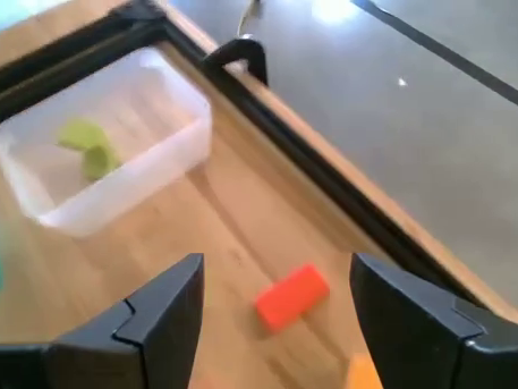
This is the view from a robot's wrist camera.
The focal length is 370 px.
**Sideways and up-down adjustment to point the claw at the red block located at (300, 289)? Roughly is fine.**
right: 4 centimetres, down: 12 centimetres

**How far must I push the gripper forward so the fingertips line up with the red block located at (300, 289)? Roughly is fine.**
17 centimetres

